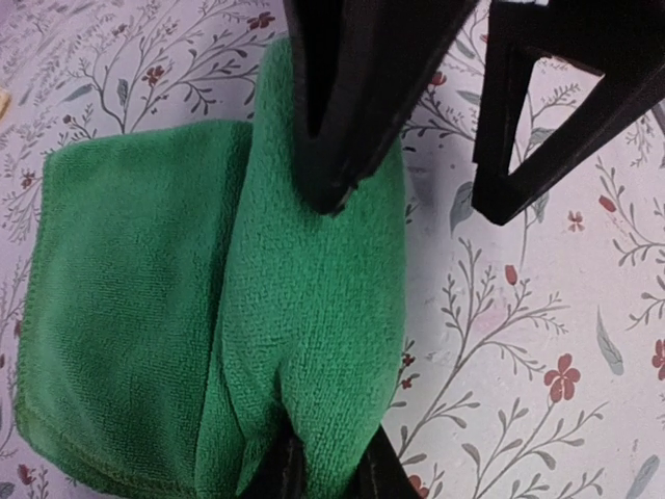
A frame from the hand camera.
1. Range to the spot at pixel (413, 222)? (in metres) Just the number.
0.138
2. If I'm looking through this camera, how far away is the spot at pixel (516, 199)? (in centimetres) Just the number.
9.6
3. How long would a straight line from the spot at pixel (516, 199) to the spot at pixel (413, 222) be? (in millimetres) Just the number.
48
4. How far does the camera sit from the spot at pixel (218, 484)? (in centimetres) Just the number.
9.1
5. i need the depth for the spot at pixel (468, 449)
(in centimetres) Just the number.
10.7
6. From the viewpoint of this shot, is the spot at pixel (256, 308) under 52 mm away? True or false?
false
